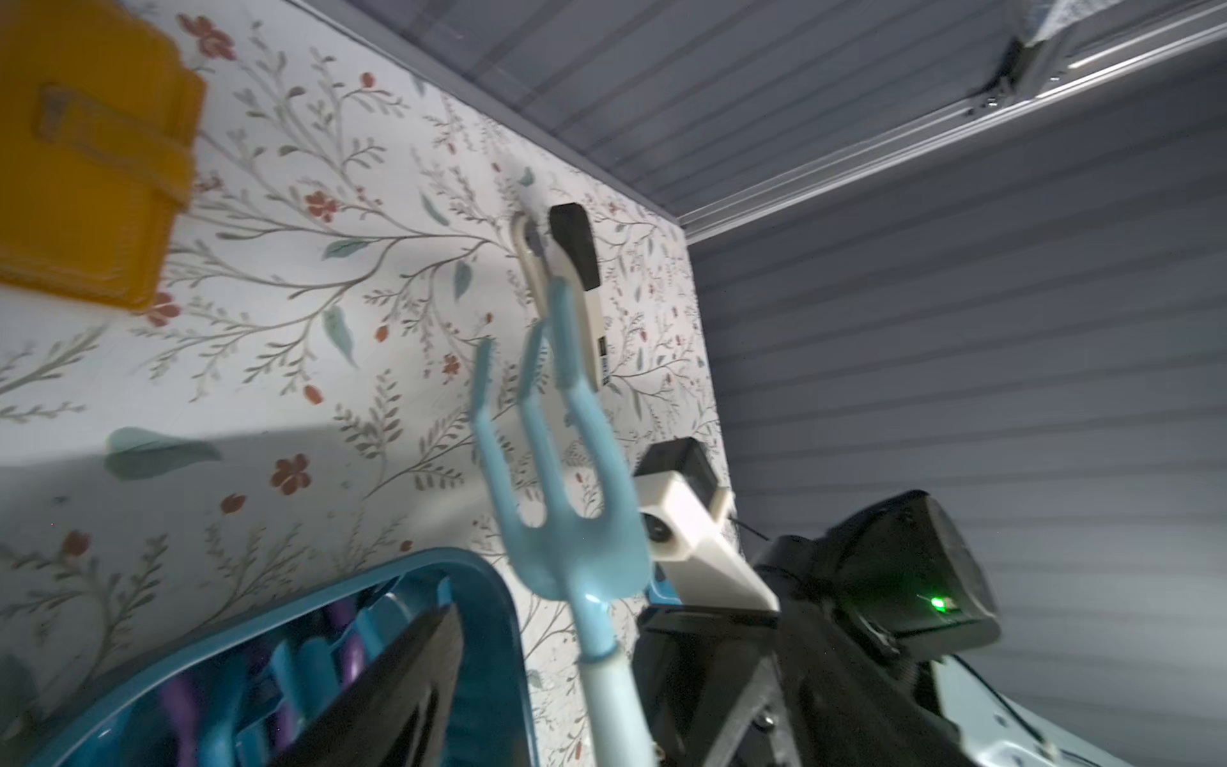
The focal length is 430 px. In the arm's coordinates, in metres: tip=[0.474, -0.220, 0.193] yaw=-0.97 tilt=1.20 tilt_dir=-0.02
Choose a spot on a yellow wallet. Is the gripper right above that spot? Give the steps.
Yellow wallet: at (104, 100)
Where the gripper would land: (277, 602)
Offset right in the image ≈ -0.104 m
Offset up in the image ≈ 0.156 m
Image right, in the arm's axes = (cos(yaw), sin(yaw)) = (cos(-0.97), sin(-0.97)) = (0.565, -0.825)
Image up, in the arm's axes = (-sin(yaw), cos(yaw)) = (0.825, 0.565)
Move = offset right × image right + offset up × image up = -0.104 × (0.565, -0.825) + 0.156 × (0.825, 0.565) = (0.070, 0.174) m
Goal = tip + move = (0.474, -0.220) + (0.070, 0.174) = (0.544, -0.046) m
Distance to move = √(0.070² + 0.174²) = 0.188 m
Lined up (within 0.02 m)? 0.188 ≥ 0.02, so no
